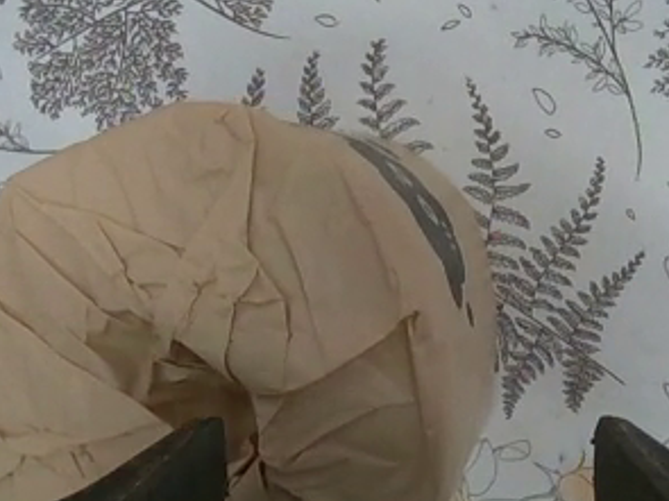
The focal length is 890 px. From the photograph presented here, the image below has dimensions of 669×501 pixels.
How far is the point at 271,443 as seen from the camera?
154 mm

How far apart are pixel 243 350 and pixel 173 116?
0.141 feet

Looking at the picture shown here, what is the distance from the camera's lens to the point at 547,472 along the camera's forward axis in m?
0.25

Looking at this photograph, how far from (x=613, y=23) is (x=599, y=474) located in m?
0.14

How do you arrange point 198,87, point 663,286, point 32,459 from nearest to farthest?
point 32,459 < point 663,286 < point 198,87

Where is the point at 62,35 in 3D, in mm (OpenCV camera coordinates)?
(-84, -66, 291)

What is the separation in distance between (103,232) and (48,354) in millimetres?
26

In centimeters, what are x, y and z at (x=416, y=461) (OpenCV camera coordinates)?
(1.4, 3.6, 15.1)

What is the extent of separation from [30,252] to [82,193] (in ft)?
0.05

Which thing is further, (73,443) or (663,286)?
(663,286)

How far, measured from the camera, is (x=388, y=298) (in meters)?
0.15

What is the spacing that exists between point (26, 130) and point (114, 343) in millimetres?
154

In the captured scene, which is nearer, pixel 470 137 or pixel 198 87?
pixel 470 137

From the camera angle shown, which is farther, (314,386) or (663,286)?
(663,286)

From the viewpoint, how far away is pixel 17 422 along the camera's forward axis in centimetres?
17.2

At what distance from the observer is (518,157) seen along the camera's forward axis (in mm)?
250

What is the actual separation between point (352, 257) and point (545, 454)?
0.13 meters

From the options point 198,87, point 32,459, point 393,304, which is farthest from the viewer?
point 198,87

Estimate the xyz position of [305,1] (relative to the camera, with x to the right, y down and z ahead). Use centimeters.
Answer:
(-0.8, -7.2, 26.6)

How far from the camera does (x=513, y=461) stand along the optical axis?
25.5cm

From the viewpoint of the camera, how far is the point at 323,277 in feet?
0.49

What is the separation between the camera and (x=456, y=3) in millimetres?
253

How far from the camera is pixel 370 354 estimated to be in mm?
148
